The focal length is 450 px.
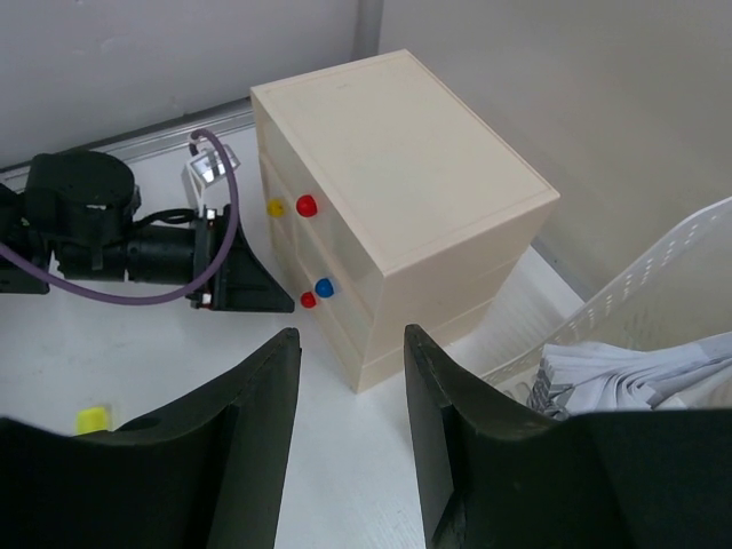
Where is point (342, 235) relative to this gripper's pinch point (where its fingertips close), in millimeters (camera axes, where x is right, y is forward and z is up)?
(-14, 194, 52)

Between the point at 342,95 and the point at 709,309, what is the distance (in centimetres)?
37.4

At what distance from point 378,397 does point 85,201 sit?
13.27 inches

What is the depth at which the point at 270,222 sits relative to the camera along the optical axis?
54.6 cm

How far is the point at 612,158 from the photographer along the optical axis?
0.51 m

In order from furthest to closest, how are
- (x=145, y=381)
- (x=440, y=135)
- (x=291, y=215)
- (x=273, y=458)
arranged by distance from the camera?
(x=145, y=381)
(x=291, y=215)
(x=440, y=135)
(x=273, y=458)

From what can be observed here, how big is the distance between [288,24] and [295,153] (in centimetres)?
52.9

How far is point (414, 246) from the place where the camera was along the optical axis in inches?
12.50

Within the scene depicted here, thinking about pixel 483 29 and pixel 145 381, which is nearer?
pixel 145 381

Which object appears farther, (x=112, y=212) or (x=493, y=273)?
(x=493, y=273)

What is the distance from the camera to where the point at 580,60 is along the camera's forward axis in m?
0.50

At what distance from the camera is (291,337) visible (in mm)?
134

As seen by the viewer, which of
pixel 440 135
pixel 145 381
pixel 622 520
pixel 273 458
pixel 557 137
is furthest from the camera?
pixel 557 137

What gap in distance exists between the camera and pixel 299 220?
430mm

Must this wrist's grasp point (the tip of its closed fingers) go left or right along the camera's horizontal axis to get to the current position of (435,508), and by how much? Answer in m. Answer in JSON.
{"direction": "right", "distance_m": 0.017}

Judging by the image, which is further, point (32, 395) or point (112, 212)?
point (32, 395)

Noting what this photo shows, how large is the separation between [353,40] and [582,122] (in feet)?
1.68

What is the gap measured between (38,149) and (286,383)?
2.648 feet

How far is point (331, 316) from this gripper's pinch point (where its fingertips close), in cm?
32.1

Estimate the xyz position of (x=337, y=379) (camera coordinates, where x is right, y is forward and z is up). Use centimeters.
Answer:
(-3.4, 50.9, -11.4)

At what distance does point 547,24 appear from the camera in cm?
52.0

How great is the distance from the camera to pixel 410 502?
446mm

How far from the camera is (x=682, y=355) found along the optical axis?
0.881 feet

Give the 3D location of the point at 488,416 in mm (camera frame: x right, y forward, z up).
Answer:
(20, 76, -23)

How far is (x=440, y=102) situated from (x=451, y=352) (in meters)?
0.28

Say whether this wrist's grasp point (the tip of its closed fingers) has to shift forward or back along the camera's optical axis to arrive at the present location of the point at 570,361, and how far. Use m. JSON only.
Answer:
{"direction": "forward", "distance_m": 0.127}

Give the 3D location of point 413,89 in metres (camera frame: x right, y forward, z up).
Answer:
(0.042, 0.419, 0.175)
